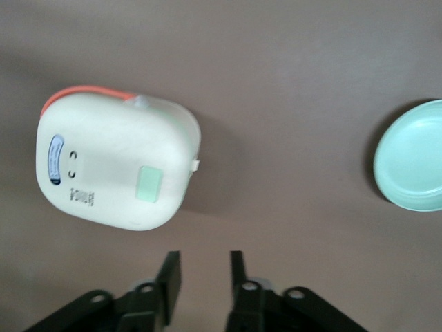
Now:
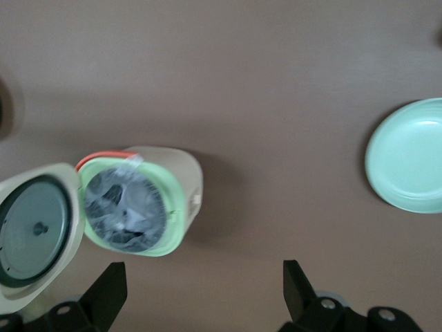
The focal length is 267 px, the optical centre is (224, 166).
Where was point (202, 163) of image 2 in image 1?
[201, 125]
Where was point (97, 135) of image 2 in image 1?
[73, 69]
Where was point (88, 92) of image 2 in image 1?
[69, 10]
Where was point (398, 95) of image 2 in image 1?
[418, 90]
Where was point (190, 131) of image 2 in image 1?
[194, 87]
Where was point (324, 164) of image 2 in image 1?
[330, 149]
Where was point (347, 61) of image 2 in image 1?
[380, 43]
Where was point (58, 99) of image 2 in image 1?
[22, 10]
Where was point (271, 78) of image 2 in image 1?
[297, 44]
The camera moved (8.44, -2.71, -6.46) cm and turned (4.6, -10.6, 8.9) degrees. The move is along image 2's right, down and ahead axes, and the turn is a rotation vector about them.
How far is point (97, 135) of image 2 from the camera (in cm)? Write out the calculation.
Same point in image 1: (73, 69)
Lens distortion: small
Without the rotation = (73, 69) rotated by (-4.6, 10.6, -8.9) degrees = (125, 118)
Parallax in x = 125 - 97 = 28 px
Pixels from centre = 125 - 224 = -99 px
Depth = (focal length * move right - pixels from centre * move ahead) / parallax = (267 * 8.44 - (-99) * (-6.46)) / 28 = (2253.48 - 639.54) / 28 = 1613.94 / 28 = 57.6 cm
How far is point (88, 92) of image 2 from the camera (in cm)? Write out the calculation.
Same point in image 1: (69, 10)
Lens distortion: small
Without the rotation = (69, 10) rotated by (-4.6, 10.6, -8.9) degrees = (116, 68)
Parallax in x = 116 - 88 = 28 px
Pixels from centre = 116 - 224 = -108 px
Depth = (focal length * move right - pixels from centre * move ahead) / parallax = (267 * 8.44 - (-108) * (-6.46)) / 28 = (2253.48 - 697.68) / 28 = 1555.8 / 28 = 55.6 cm
